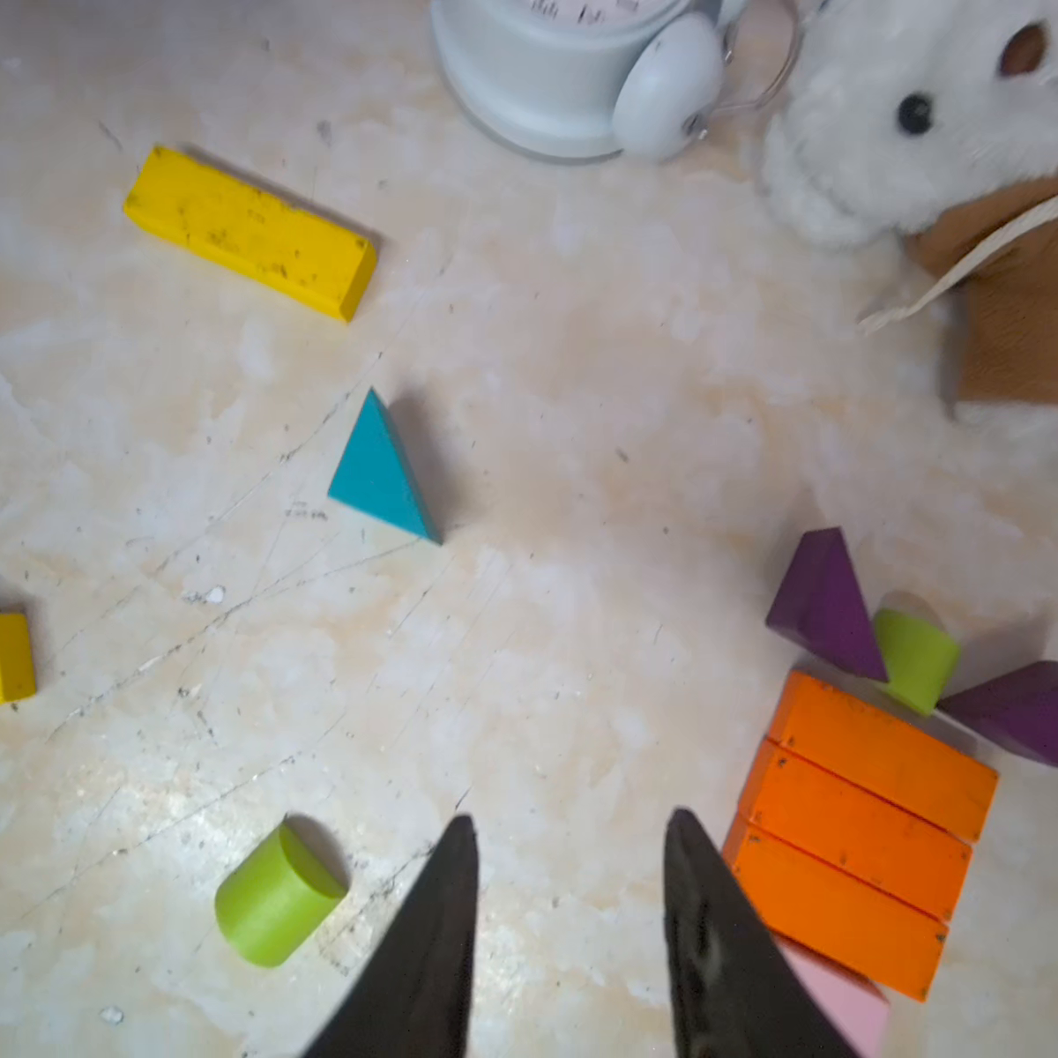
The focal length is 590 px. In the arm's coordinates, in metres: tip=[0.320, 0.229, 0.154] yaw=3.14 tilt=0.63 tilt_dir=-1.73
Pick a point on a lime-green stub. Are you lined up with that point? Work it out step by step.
Lime-green stub: at (916, 661)
Going straight down, the gripper lands at: (520, 720)
Offset right in the picture ≈ 0.162 m
Offset up in the picture ≈ 0.021 m
Picture right, in the arm's axes = (cos(yaw), sin(yaw)) = (cos(3.14), sin(3.14)) = (-1.000, 0.002)
Picture up, in the arm's axes = (-sin(yaw), cos(yaw)) = (-0.002, -1.000)
Move = offset right · picture right + offset up · picture up = 0.162 · (-1.000, 0.002) + 0.021 · (-0.002, -1.000) = (-0.162, -0.021) m
Target = tip + move = (0.320, 0.229) + (-0.162, -0.021) = (0.158, 0.208) m
Length of the move = √((-0.162)² + (-0.021)²) = 0.163 m
Lined up (within 0.02 m)? 0.163 ≥ 0.02, so no
